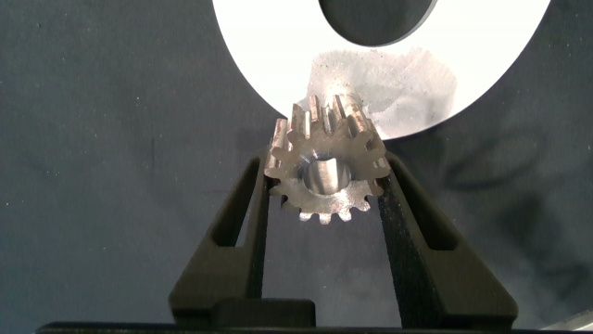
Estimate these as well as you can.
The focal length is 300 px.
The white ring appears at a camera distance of 13.6 cm.
